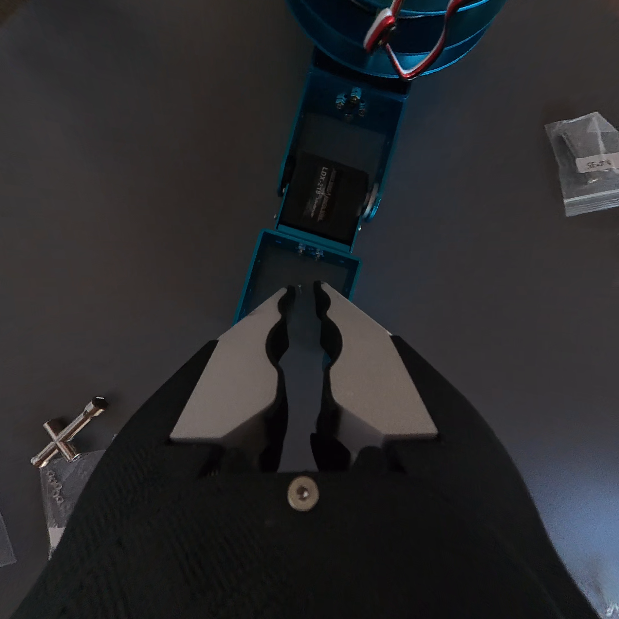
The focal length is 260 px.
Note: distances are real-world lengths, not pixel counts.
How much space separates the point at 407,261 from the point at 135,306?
0.168 m

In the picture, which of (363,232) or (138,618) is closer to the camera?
(138,618)

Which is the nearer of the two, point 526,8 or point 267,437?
point 267,437

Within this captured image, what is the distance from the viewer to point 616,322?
0.562 ft

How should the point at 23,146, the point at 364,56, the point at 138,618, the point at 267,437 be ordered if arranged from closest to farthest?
the point at 138,618 < the point at 267,437 < the point at 364,56 < the point at 23,146

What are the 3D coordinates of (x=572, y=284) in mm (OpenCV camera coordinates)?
(170, -16, 171)

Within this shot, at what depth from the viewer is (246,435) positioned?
0.066 metres

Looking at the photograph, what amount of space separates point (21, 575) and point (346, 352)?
0.751 ft

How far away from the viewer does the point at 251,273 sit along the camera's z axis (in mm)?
137

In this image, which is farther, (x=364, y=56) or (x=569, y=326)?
(x=569, y=326)

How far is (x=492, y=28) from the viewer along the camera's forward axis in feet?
0.566

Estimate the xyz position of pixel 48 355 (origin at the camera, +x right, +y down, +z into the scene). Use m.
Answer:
(-0.151, 0.027, 0.152)

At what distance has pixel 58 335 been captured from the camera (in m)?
0.153

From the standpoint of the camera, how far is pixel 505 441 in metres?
0.166

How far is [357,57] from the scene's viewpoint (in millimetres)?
133

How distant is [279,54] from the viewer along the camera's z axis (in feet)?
0.541

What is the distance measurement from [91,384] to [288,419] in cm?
11.7

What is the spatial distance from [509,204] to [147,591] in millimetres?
229

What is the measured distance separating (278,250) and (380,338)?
0.093 m

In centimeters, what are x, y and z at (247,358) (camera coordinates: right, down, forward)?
(-2.0, 1.6, 8.6)

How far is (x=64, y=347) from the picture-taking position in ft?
0.501

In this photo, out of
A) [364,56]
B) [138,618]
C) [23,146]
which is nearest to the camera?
[138,618]

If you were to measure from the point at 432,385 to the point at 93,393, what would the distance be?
18.1cm
